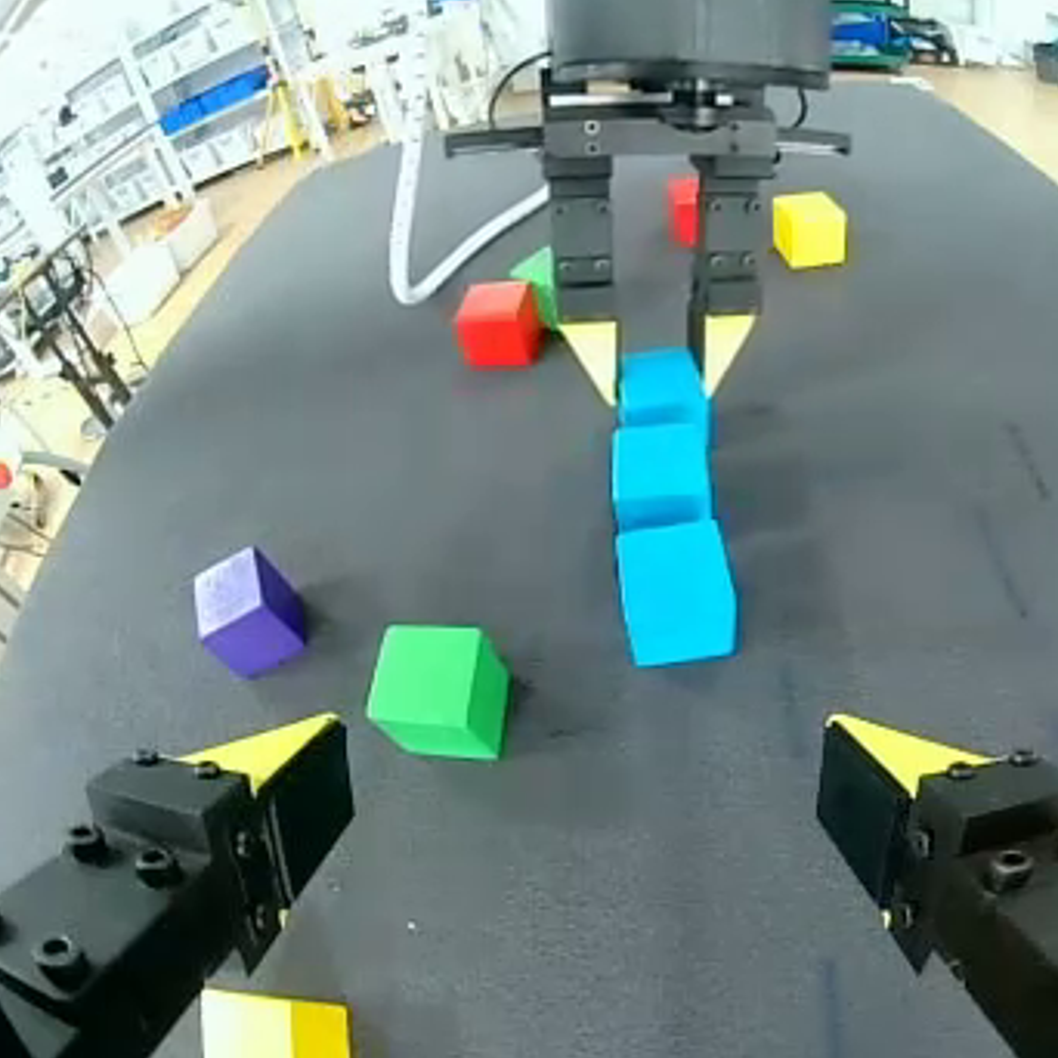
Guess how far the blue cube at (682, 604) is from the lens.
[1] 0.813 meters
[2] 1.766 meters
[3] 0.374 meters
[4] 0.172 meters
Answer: 4
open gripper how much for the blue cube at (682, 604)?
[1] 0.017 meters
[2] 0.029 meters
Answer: 2
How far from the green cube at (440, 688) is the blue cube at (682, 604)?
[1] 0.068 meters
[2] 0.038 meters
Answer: 1
